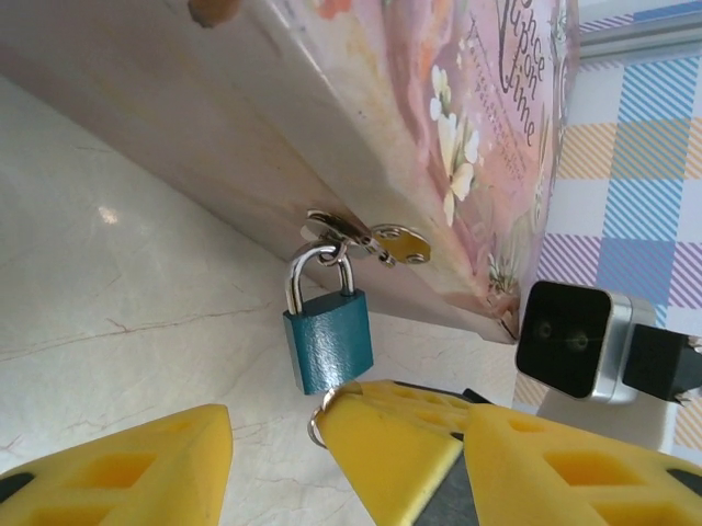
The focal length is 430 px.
**Range to the spot at pixel column 292, row 96 in mm?**
71 mm.

**Please give distance of the spot at pixel column 432, row 424 from the spot at pixel column 292, row 96. (in mm)**
102 mm.

**Quick one: depth of the spot at pixel column 580, row 186 in mm?**
654 mm.

